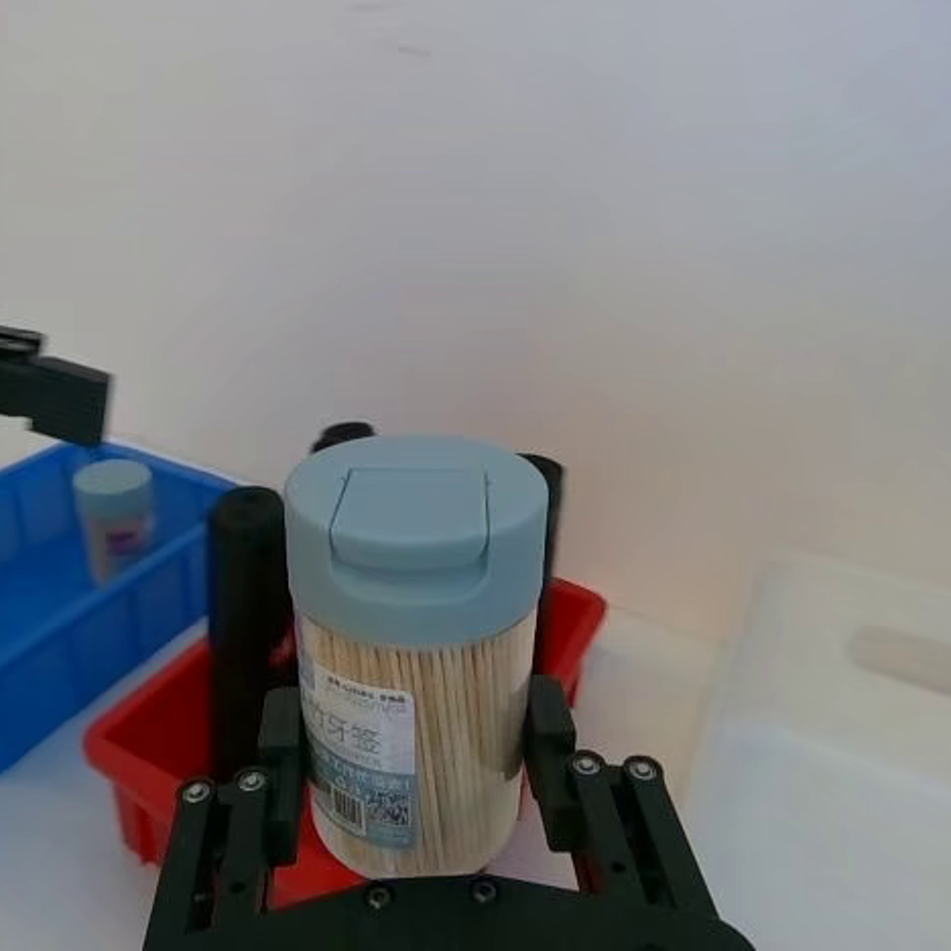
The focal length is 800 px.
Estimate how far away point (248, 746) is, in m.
0.39
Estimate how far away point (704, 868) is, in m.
0.38
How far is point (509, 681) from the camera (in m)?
0.14
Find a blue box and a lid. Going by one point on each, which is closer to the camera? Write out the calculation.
Blue box: pixel (21, 651), depth ≈ 39.9 cm
Lid: pixel (413, 533), depth ≈ 12.4 cm
Compare the depths: 12.4 < 39.9
Answer: lid
